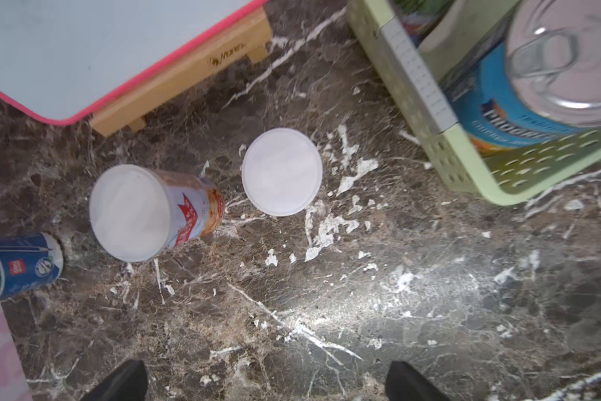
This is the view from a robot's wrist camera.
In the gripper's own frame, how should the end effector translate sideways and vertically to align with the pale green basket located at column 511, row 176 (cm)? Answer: Shift 18.8 cm right and 3.3 cm up.
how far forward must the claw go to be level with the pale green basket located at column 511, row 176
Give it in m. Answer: Roughly 0.129 m ahead of the tips.
